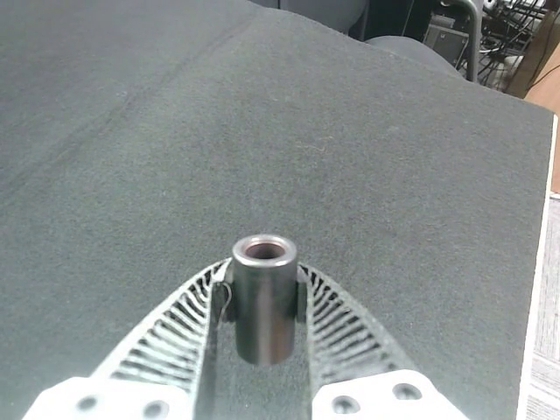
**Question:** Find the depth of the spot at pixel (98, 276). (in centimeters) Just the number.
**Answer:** 21.9

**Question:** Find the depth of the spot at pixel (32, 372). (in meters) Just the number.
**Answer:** 0.186

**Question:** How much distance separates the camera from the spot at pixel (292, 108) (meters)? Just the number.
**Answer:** 0.335

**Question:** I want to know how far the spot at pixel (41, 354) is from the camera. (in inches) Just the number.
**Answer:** 7.5

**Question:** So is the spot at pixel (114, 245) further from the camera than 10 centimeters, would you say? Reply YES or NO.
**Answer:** YES

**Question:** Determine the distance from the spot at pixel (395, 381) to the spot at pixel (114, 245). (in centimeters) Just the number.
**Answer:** 19.4

